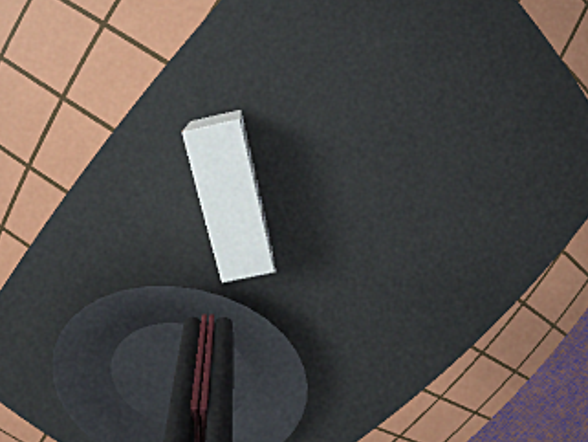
the block seen at [229, 195] or the plate seen at [138, 369] nearer to camera
=> block
how far apart the point at [184, 110] and the plate seen at [138, 369]
[cm] Just the number.
=> 18.3
Need the closer of the point at [581, 197] and the point at [517, 44] to the camera.
=> point at [517, 44]
Depth reading at the point at [546, 351]? [cm] Just the number.
=> 34.4
Estimate how far from the lens the point at [370, 160] is. [cm] Just the number.
=> 26.5
What distance is the point at [184, 110] from the camera at? [cm] Just the number.
=> 24.2
